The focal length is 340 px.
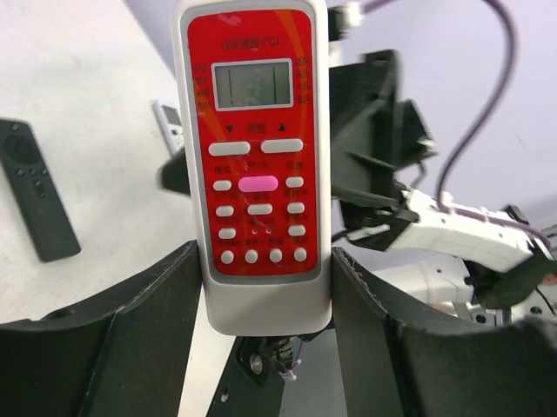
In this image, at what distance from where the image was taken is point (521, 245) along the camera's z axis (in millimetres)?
400

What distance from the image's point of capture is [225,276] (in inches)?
5.24

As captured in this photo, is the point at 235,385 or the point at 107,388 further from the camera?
the point at 235,385

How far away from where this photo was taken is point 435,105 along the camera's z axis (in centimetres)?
67.2

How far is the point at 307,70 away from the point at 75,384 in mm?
103

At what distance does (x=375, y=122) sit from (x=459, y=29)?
1.748 feet

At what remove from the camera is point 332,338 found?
845mm

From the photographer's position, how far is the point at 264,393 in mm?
523

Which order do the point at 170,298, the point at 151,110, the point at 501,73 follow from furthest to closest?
the point at 501,73
the point at 151,110
the point at 170,298

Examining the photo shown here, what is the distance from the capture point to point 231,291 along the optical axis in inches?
5.22

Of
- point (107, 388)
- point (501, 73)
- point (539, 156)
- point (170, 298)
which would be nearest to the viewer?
point (107, 388)

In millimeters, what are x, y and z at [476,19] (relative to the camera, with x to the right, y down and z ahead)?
(347, -336, 587)

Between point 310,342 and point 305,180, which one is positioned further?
point 310,342

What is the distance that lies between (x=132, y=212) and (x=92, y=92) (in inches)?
7.21

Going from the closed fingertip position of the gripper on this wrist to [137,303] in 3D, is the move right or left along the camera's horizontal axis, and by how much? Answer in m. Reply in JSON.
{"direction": "left", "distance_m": 0.029}

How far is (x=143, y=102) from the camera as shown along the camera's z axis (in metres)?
0.565

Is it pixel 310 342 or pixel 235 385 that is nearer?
pixel 235 385

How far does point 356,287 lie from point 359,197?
0.343 feet

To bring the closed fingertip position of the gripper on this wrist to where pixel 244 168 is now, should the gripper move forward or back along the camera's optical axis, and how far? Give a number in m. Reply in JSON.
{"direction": "back", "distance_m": 0.028}

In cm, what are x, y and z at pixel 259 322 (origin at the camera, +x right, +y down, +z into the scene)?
(-0.7, 4.4, 13.7)

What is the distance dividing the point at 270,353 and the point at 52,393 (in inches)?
21.42

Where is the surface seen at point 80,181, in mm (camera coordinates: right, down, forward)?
(-230, -37, 397)

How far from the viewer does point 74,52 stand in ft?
1.560

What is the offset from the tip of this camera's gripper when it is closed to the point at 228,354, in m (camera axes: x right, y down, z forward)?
(-0.065, 0.188, 0.344)

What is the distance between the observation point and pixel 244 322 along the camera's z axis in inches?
5.41

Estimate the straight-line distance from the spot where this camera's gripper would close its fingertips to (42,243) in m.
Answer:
0.277

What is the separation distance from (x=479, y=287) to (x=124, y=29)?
2.345ft
